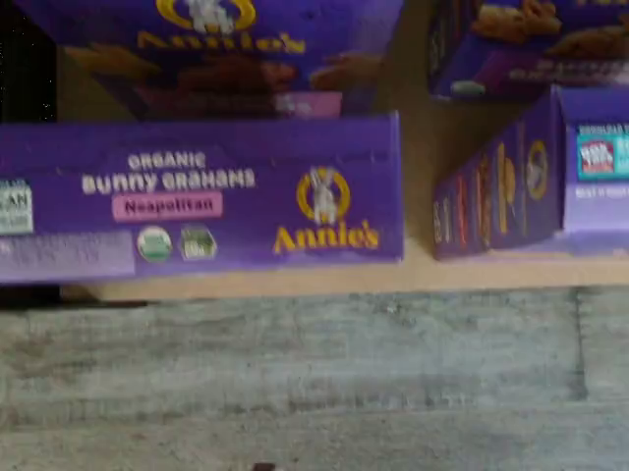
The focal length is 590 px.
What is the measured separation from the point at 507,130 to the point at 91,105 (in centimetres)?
27.1

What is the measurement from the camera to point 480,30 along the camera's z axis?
27.9 cm

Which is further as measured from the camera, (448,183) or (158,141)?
(448,183)

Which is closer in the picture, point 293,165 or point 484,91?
point 293,165

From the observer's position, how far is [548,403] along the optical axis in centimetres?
43.5

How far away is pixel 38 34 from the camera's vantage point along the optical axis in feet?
1.164

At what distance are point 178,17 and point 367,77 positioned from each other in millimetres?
94

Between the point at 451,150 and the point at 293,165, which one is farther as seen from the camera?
the point at 451,150

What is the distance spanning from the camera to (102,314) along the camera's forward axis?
445 mm

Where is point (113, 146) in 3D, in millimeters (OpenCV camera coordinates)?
(-61, -29, 173)

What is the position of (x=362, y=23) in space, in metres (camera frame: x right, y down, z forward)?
(0.014, -0.081, 0.217)

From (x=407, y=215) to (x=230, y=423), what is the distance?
0.202 meters

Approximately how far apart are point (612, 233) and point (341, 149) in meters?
0.085

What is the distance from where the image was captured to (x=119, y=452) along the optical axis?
17.13 inches

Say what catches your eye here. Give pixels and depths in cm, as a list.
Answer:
- bottom shelf [423, 267]: 37.5 cm

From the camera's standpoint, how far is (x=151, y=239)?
0.565 ft

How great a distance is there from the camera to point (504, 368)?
43.8 centimetres

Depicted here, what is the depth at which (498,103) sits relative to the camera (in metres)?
0.377
